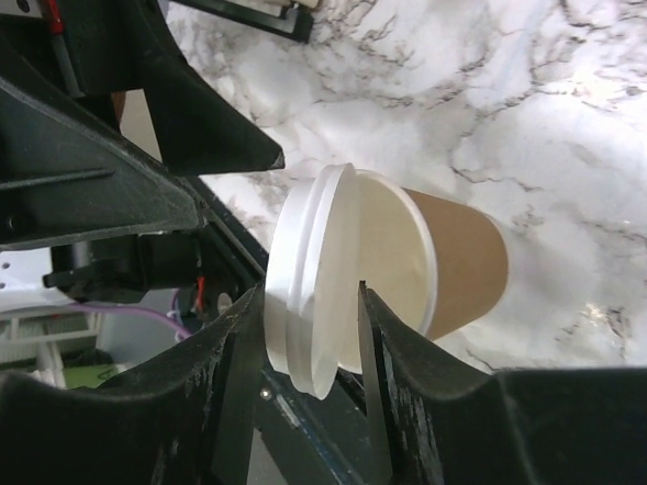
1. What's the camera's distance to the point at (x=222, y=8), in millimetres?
Somewhere near 341 mm.
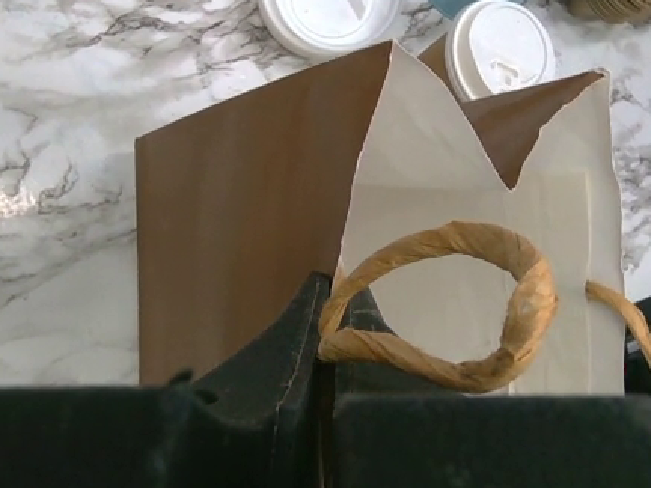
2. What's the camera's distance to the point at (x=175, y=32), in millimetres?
Somewhere near 405 mm.
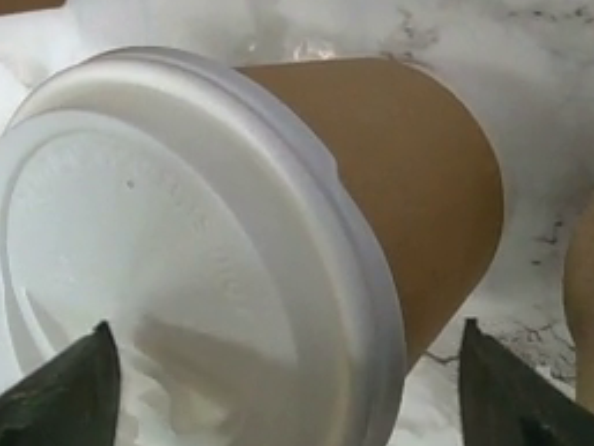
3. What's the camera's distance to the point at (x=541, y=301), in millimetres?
Somewhere near 219 mm.
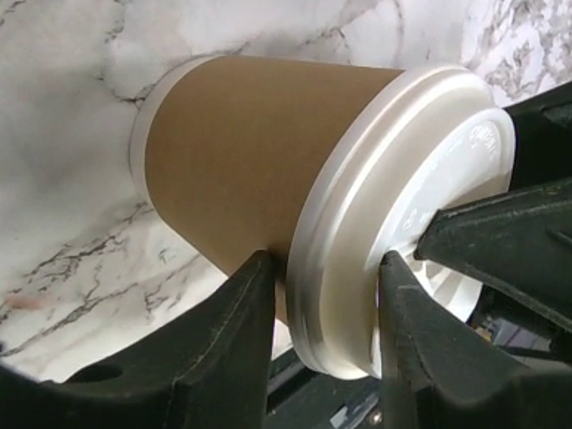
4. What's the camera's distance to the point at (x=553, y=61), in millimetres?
Somewhere near 449 mm.
